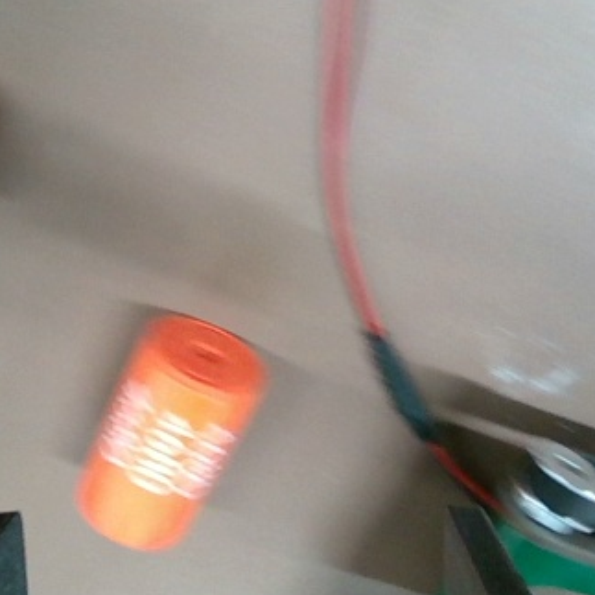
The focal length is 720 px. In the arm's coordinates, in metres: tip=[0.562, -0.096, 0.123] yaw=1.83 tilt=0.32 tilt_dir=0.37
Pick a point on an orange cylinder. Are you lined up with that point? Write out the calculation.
Orange cylinder: pixel (194, 380)
Going straight down, the gripper lands at: (243, 283)
Offset right in the picture ≈ -0.018 m
Offset up in the picture ≈ -0.018 m
Picture right, in the arm's axes = (cos(yaw), sin(yaw)) = (cos(1.83), sin(1.83)) = (-0.256, 0.967)
Picture up, in the arm's axes = (-sin(yaw), cos(yaw)) = (-0.967, -0.256)
Move = offset right × picture right + offset up × picture up = -0.018 × (-0.256, 0.967) + (-0.018) × (-0.967, -0.256) = (0.022, -0.013) m
Goal = tip + move = (0.562, -0.096) + (0.022, -0.013) = (0.584, -0.109) m
Distance to move = √(0.022² + (-0.013)²) = 0.026 m
Lined up (within 0.02 m)? 0.026 ≥ 0.02, so no
